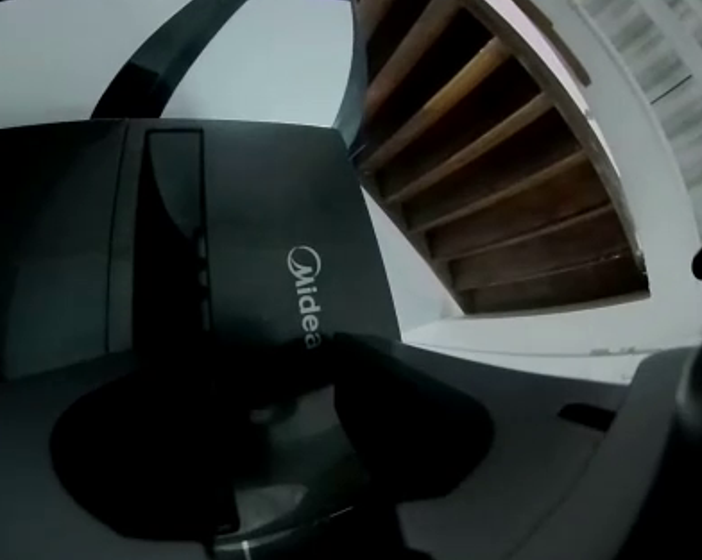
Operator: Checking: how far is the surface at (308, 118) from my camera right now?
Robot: 377 millimeters
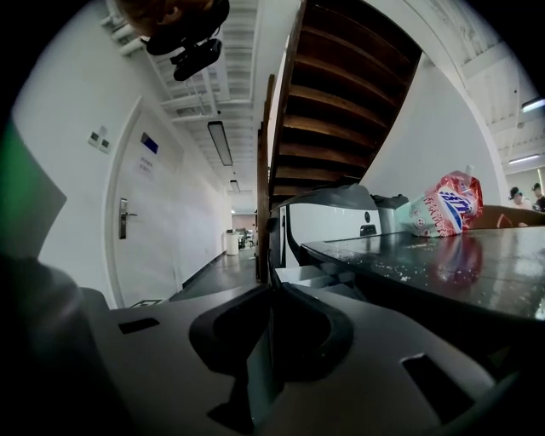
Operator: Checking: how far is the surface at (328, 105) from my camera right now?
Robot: 914 millimeters
